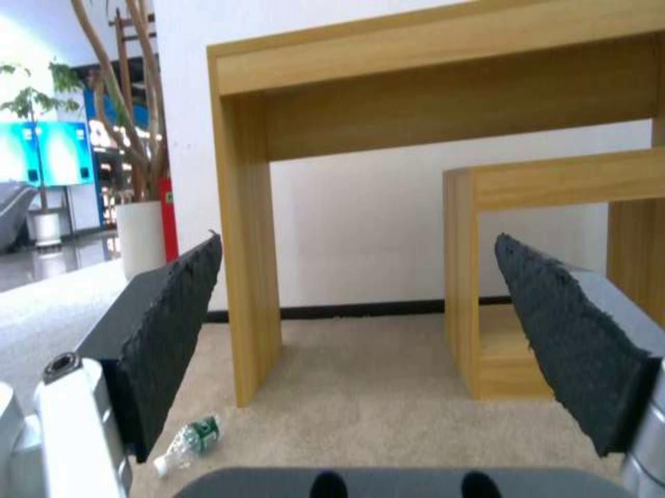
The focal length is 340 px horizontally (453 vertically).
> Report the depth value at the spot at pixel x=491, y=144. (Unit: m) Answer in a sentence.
The distance between the lens and the spot at pixel x=491, y=144 is 1.372 metres.
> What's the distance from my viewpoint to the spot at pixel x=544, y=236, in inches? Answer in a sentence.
In this image, the depth of the spot at pixel x=544, y=236 is roughly 53.8 inches.
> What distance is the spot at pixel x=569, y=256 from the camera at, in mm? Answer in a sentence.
The spot at pixel x=569, y=256 appears at a camera distance of 1349 millimetres.
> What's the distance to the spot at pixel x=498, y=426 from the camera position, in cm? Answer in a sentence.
Along the camera's viewing axis, the spot at pixel x=498, y=426 is 78.8 centimetres out.
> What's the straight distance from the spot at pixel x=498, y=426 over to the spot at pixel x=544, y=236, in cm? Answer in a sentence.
The direct distance between the spot at pixel x=498, y=426 and the spot at pixel x=544, y=236 works out to 82.6 centimetres.
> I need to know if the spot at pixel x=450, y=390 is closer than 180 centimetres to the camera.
yes
